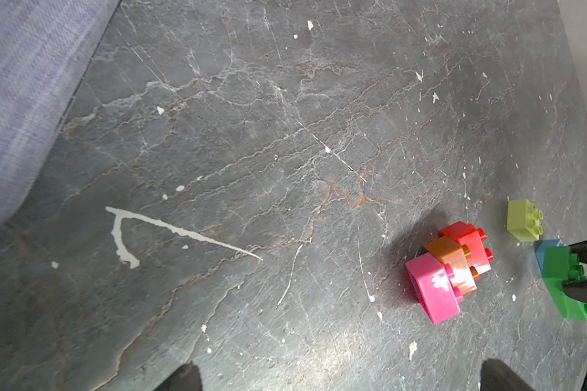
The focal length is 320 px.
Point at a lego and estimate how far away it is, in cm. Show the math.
Location: (525, 218)
Opposite edges: (524, 199), (524, 241)
Size in the image = 241 - 199 = 42 px
Actual size ~ 4.2 cm
Depth = focal length * actual size / size in the image = 320 * 4.2 / 42 = 32.0 cm
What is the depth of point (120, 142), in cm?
13.4
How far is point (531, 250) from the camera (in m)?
0.367
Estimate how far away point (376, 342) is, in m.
0.204
